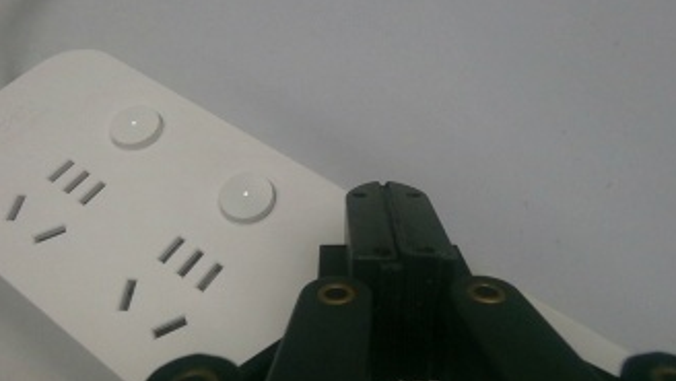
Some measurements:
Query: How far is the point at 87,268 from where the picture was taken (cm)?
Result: 11 centimetres.
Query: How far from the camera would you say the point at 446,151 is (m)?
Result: 0.17 metres.
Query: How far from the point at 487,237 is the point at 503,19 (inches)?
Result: 4 inches.
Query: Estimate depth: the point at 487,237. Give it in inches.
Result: 6 inches.
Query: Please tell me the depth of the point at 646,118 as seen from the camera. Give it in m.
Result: 0.18 metres.
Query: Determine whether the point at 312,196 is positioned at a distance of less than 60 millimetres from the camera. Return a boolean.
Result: False
